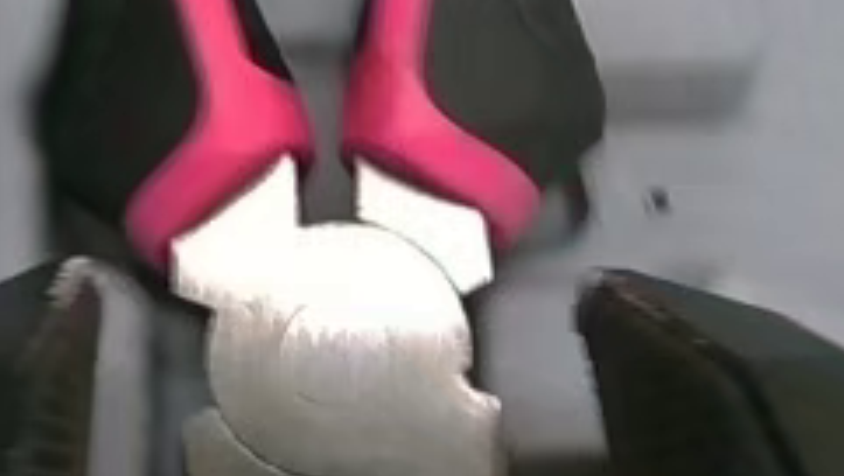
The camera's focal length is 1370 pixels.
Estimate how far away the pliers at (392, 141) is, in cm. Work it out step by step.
True span: about 4.7 cm
Edges: (48, 155), (597, 134)
Apparent span = sqrt((597 - 48)^2 + (155 - 134)^2) = 549 px
Depth = focal length * true span / apparent span = 1370 * 4.7 / 549 = 11.7 cm
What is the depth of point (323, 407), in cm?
10.9
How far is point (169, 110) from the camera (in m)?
0.12
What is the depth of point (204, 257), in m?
0.11
